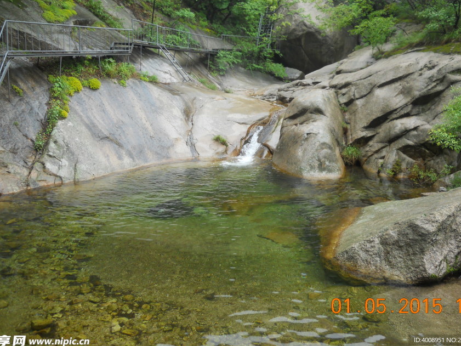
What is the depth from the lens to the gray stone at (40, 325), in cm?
376.8
